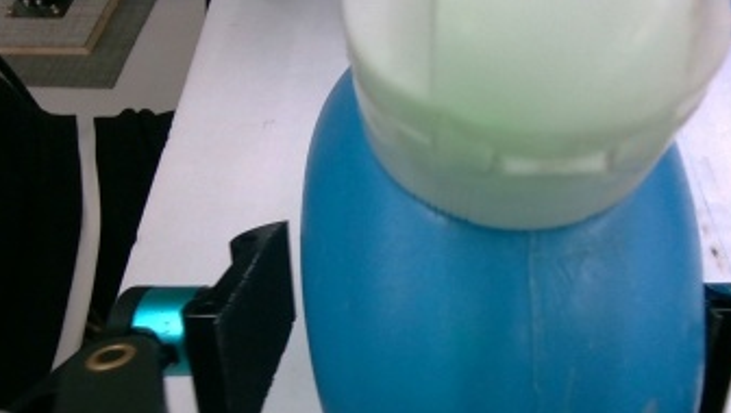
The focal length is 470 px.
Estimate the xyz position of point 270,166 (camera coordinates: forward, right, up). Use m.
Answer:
(0.271, -0.053, 0.023)

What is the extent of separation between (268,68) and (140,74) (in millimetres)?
1131

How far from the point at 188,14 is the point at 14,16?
1.642ft

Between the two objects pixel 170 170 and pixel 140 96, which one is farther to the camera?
pixel 140 96

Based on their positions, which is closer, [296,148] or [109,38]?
[296,148]

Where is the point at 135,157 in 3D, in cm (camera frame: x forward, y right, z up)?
(39.8, -18.8, 4.0)

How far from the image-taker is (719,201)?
233mm

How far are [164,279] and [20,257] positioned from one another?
15.3cm

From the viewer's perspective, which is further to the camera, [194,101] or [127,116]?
[127,116]

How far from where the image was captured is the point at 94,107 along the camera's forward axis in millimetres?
1234

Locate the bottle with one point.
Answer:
[494, 344]

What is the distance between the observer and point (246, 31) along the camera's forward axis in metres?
0.333

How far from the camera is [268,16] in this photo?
1.113 feet

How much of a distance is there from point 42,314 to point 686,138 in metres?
0.409

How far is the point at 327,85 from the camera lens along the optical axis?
0.299m

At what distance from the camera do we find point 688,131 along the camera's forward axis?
25.6cm

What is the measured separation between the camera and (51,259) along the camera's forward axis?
0.336m

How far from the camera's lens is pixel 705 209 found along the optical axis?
9.12 inches
